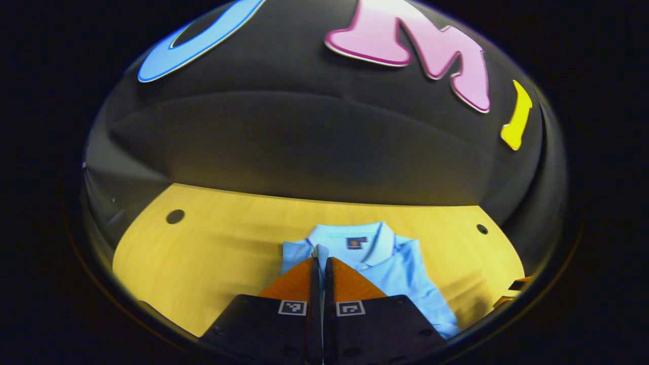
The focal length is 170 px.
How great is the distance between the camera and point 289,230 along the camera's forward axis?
0.915 feet

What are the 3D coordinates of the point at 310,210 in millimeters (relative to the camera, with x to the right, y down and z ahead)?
(-27, 58, 329)

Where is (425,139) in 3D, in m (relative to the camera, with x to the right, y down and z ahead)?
(0.172, -0.088, 0.223)

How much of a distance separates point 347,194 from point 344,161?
0.317ft

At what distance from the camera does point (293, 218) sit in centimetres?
30.5

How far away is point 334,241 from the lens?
0.269 meters

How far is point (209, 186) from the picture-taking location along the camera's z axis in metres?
0.322

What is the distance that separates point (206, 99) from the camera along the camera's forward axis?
16.0 centimetres

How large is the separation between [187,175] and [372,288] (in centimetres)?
42.2

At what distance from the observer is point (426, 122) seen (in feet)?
0.653

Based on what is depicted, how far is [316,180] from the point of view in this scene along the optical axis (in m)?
0.305

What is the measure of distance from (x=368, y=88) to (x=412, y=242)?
0.944ft

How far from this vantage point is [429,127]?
204 mm

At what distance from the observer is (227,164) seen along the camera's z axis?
26.7cm

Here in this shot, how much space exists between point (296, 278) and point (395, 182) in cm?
27.5

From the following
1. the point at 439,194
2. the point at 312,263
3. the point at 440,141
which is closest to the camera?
the point at 312,263

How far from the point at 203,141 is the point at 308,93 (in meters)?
0.201

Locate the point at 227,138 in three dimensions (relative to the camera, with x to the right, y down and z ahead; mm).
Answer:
(-156, -88, 220)

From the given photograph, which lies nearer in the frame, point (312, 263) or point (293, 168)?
point (312, 263)

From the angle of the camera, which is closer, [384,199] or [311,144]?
[311,144]

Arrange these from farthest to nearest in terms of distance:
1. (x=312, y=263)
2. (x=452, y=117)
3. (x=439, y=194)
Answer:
(x=439, y=194) → (x=452, y=117) → (x=312, y=263)

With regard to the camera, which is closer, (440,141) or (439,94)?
(439,94)

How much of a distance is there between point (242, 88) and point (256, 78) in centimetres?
2.6
